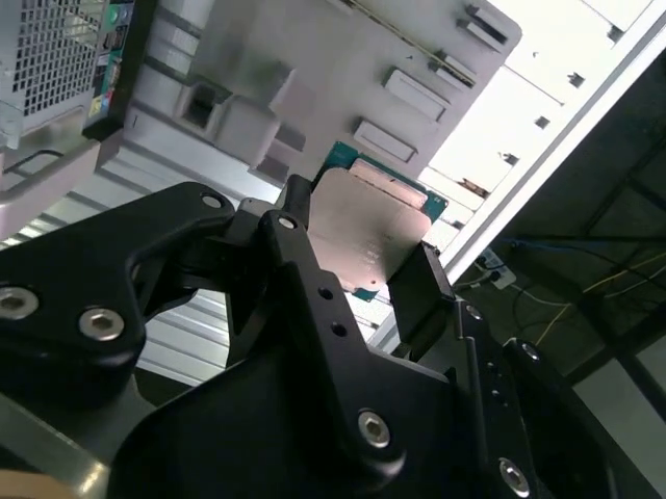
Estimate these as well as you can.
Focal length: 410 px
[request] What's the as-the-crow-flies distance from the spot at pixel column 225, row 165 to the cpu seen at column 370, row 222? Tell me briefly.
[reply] Roughly 27.3 cm in a straight line.
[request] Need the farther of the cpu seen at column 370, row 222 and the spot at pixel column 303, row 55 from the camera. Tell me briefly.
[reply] the spot at pixel column 303, row 55
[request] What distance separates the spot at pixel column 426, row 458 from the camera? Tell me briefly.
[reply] Maybe 7.1 cm.
